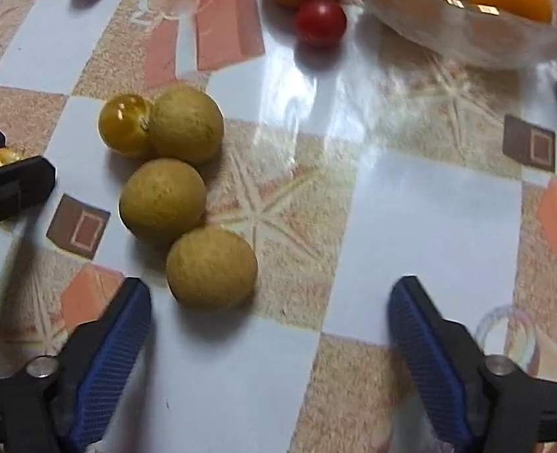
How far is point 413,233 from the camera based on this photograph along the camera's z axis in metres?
0.131

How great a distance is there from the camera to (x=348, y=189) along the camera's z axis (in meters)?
0.137

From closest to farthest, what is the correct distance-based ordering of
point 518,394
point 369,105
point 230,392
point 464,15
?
point 518,394, point 464,15, point 230,392, point 369,105

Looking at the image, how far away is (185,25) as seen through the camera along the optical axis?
16.0 cm

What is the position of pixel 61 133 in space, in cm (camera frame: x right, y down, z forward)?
(-9.2, -3.7, 15.3)

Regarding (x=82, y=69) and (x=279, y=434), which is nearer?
(x=279, y=434)

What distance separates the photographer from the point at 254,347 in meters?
0.126

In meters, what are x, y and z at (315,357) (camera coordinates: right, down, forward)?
(0.012, 0.042, 0.124)

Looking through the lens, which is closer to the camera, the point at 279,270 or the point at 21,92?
the point at 279,270

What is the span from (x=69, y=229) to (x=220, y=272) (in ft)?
0.231

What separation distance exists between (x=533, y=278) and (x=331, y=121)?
94 millimetres

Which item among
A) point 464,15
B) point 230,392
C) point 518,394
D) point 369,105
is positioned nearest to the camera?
point 518,394

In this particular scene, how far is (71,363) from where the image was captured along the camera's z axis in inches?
3.01

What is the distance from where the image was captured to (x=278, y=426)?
0.119 m

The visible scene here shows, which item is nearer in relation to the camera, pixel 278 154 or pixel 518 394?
pixel 518 394

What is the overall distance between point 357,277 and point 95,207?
9.8 centimetres

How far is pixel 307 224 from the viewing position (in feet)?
0.443

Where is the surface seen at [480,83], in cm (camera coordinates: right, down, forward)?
(8.2, -5.6, 14.3)

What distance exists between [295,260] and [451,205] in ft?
0.187

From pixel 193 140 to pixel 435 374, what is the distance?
0.317ft

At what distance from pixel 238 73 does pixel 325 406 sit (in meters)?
0.125

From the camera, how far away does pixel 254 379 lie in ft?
0.406

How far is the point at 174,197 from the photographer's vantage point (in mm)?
117
